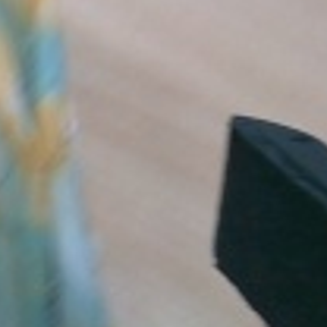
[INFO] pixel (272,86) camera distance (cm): 26.3
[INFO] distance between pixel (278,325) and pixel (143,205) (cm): 12.9
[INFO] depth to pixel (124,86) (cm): 24.9
